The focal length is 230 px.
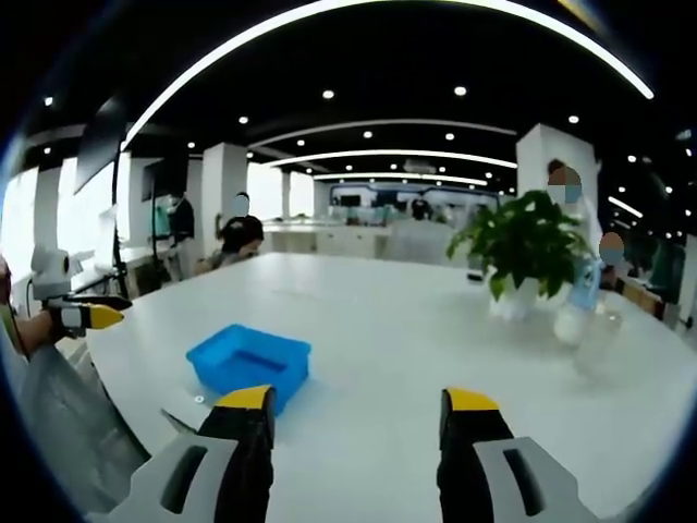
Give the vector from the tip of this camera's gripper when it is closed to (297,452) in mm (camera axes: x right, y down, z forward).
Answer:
(-66, 133, 72)

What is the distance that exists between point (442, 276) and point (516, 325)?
1.514ft

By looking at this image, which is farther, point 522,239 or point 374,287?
point 374,287

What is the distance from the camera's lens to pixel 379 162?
4743mm

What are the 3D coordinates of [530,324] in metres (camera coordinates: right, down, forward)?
(0.476, 0.125, 0.476)

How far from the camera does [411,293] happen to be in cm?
71.5

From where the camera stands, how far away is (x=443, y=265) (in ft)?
5.339

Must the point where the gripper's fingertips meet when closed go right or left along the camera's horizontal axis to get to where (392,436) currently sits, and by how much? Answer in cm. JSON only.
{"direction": "right", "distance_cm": 4.3}

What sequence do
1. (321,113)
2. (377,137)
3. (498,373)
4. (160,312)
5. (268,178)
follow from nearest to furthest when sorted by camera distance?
(498,373) → (160,312) → (321,113) → (377,137) → (268,178)

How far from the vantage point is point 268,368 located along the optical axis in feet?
1.105

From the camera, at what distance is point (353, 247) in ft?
9.443

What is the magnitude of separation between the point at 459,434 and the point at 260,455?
0.068 m

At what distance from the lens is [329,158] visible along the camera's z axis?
4.926 meters

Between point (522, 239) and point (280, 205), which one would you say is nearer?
point (522, 239)

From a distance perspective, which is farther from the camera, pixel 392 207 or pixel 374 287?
pixel 392 207

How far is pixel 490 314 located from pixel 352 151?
495.2 centimetres

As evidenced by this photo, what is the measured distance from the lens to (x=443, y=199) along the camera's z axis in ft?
15.321

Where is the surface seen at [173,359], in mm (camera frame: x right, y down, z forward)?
(-339, 154, 318)

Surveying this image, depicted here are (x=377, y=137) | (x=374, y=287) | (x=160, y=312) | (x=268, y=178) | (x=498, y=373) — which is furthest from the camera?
(x=268, y=178)

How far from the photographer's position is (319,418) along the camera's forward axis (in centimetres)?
25.2

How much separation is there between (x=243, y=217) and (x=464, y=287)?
2167 mm

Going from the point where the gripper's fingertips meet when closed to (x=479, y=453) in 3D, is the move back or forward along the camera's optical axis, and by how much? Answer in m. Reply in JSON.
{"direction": "back", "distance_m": 0.079}

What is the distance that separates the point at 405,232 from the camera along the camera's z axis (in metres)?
1.694

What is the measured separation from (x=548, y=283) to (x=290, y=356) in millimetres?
539

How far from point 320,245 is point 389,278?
88.95 inches

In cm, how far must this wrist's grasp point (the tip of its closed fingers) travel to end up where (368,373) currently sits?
24.1

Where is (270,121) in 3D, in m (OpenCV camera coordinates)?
(-1.314, -2.479, 2.879)
